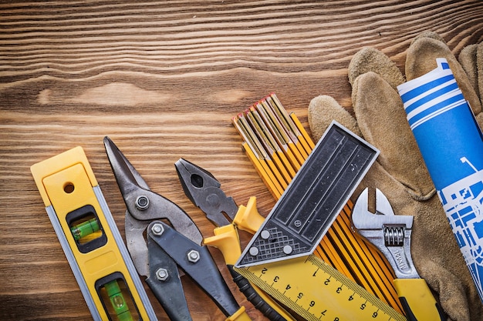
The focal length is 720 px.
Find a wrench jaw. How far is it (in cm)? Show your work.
Pixel: (386, 232)
Endpoints: (361, 193), (416, 278)
Span in the image = sqrt((416 - 361)^2 + (278 - 193)^2) = 101 px
Real span ≈ 6.6 cm
Depth = focal length * real span / span in the image = 720 * 6.6 / 101 = 47.0 cm
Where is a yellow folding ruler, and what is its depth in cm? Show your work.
Pixel: (278, 171)
Endpoints: (249, 108), (400, 312)
Span in the image = sqrt((400 - 249)^2 + (312 - 108)^2) = 254 px
Real span ≈ 17.1 cm
Depth = focal length * real span / span in the image = 720 * 17.1 / 254 = 48.5 cm
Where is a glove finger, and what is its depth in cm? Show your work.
Pixel: (390, 133)
Endpoints: (360, 76), (423, 198)
Span in the image = sqrt((423 - 360)^2 + (198 - 76)^2) = 137 px
Real span ≈ 9.3 cm
Depth = focal length * real span / span in the image = 720 * 9.3 / 137 = 48.9 cm
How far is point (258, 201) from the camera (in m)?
0.489
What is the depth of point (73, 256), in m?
0.460
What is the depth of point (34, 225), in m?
0.478
